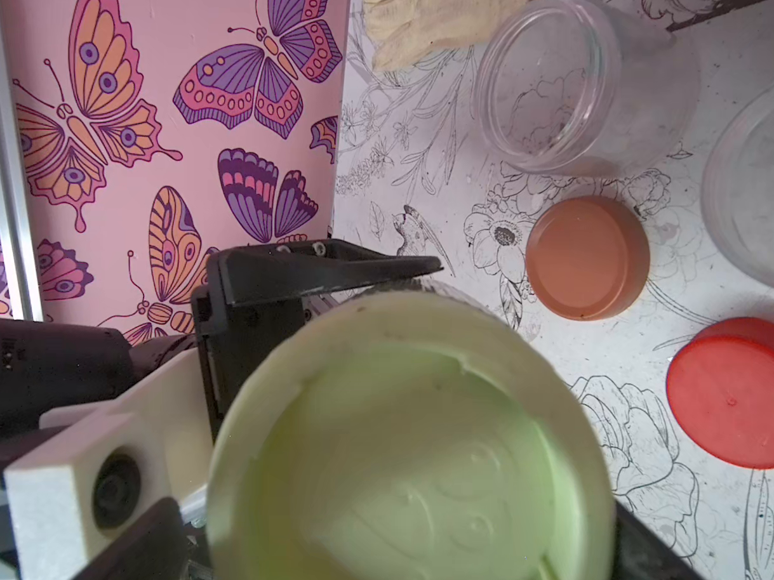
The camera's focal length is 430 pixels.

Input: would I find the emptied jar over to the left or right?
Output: right
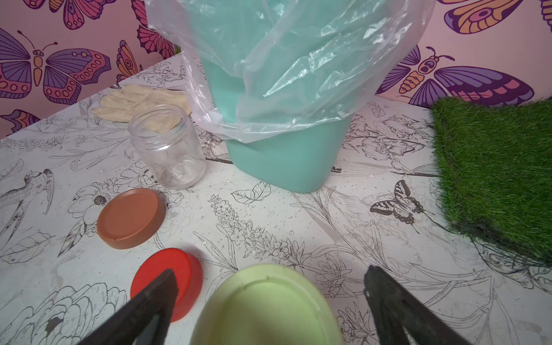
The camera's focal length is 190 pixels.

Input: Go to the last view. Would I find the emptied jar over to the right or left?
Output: left
